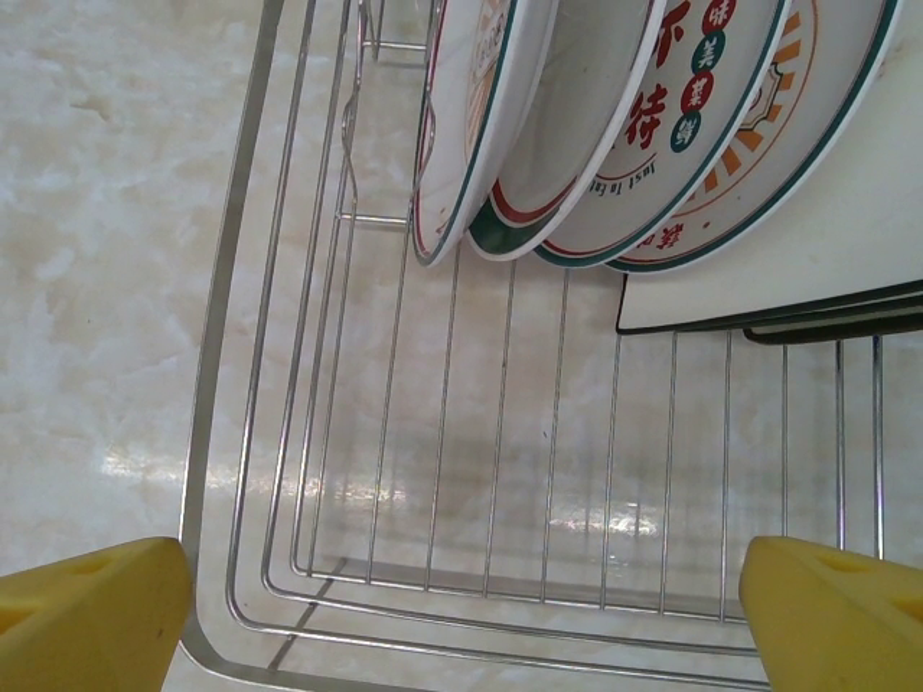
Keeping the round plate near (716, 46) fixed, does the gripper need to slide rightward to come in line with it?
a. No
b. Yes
b.
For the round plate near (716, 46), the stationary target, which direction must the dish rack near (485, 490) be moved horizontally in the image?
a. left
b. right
b.
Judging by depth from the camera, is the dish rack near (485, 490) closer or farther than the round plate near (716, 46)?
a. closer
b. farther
b.
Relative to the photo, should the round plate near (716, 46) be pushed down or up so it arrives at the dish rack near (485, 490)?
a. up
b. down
b.
